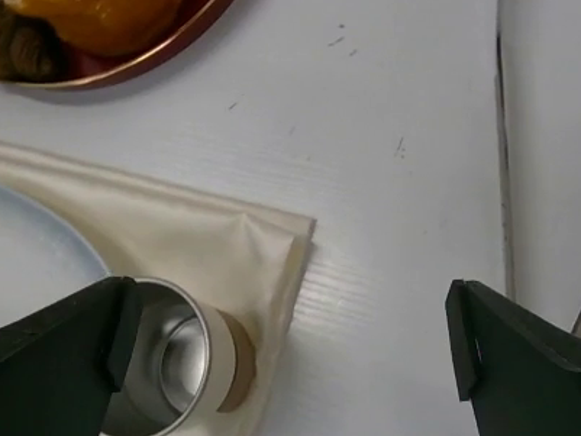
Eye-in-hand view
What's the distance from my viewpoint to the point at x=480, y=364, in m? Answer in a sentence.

The point at x=480, y=364 sits 0.128 m from the camera.

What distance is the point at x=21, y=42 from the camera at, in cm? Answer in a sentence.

In camera coordinates, the point at x=21, y=42 has a depth of 39.5 cm.

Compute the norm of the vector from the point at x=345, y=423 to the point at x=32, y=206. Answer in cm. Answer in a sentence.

The direct distance between the point at x=345, y=423 and the point at x=32, y=206 works out to 23.7 cm.

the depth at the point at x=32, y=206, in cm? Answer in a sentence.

The distance between the lens and the point at x=32, y=206 is 36.9 cm.

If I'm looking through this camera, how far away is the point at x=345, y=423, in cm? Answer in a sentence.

In this image, the depth of the point at x=345, y=423 is roughly 31.8 cm.

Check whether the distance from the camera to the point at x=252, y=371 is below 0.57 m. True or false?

true

